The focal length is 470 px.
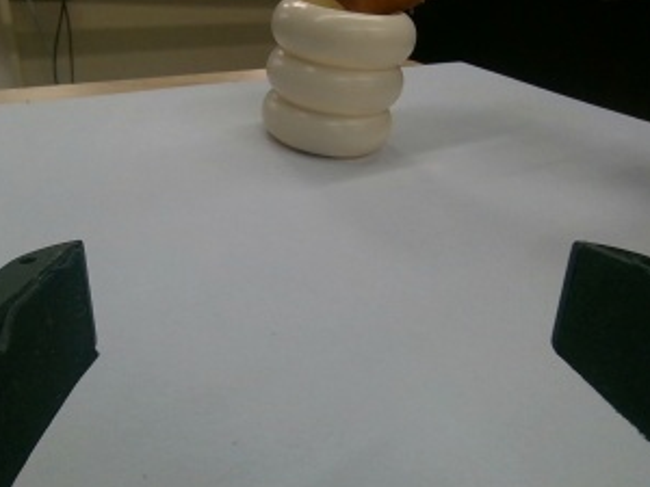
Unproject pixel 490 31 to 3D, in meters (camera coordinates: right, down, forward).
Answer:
(0.288, -0.373, 0.864)

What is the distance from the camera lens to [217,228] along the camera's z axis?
0.256 meters

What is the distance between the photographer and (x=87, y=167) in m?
0.288

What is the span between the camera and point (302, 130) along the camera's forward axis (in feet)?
1.122

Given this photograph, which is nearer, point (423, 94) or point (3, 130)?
point (3, 130)

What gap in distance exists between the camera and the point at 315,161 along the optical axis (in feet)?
1.147

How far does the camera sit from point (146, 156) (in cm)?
31.4

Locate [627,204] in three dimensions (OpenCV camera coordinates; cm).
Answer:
(22.3, -2.9, 37.4)

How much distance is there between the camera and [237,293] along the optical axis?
215 mm

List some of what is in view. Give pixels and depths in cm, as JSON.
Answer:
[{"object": "cup", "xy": [339, 76], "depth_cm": 32.1}]

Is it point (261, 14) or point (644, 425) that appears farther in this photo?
point (261, 14)

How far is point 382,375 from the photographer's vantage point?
0.191 m

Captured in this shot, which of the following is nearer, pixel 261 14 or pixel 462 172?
pixel 462 172

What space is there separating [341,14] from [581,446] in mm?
268

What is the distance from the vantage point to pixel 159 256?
0.743 feet

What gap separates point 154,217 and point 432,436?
17.8 cm

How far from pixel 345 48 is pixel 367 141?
0.071 m

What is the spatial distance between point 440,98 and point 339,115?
0.240 metres
